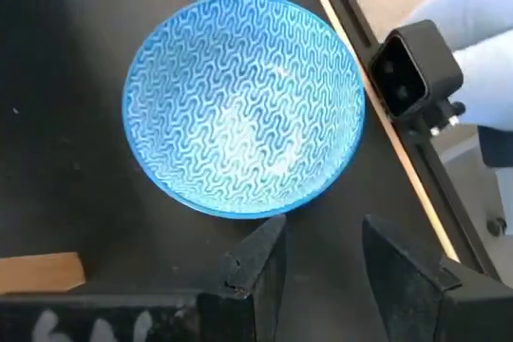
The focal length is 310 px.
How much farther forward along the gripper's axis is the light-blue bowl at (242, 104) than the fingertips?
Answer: 3.3 inches.
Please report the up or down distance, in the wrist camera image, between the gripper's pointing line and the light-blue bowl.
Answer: Up 1.3 inches.
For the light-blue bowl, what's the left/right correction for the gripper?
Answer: Left 1.6 inches.
